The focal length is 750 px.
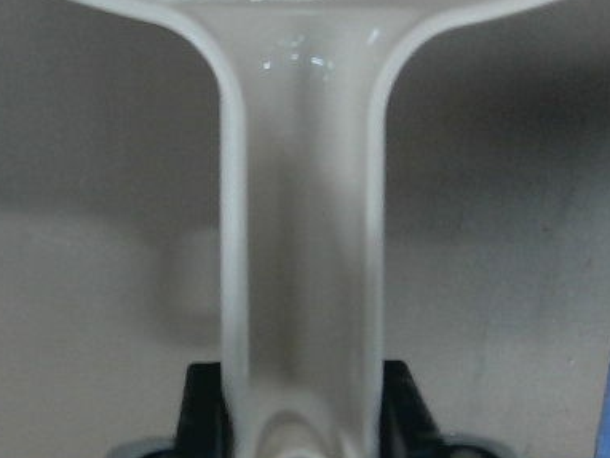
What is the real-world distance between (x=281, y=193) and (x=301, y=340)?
31mm

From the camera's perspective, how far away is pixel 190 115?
0.209 metres

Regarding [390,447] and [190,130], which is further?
[190,130]

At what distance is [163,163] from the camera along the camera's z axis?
0.695ft

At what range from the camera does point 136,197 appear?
0.214m

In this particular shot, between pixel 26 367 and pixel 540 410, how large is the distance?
0.167m

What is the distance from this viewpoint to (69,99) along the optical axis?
0.203m

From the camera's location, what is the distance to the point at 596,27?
215 millimetres

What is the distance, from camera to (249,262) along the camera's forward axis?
0.507 feet

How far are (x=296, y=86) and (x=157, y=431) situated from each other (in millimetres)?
136

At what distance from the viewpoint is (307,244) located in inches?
6.22

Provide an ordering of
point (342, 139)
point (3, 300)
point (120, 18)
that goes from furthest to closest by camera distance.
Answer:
point (3, 300) > point (120, 18) > point (342, 139)

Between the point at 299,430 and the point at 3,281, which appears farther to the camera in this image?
the point at 3,281

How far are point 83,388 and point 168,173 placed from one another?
0.248 ft

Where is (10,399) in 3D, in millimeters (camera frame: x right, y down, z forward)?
(-93, 54, 230)

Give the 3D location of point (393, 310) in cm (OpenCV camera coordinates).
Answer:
(2.7, 2.5, 23.6)

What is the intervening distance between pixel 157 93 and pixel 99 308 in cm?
6.8

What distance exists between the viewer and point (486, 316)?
0.241 metres

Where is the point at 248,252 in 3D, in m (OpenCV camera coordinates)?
(-0.012, 0.005, 0.154)

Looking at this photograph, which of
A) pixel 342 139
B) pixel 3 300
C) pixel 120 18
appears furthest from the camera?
pixel 3 300

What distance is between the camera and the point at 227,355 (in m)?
0.149

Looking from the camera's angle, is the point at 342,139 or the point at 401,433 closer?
the point at 401,433
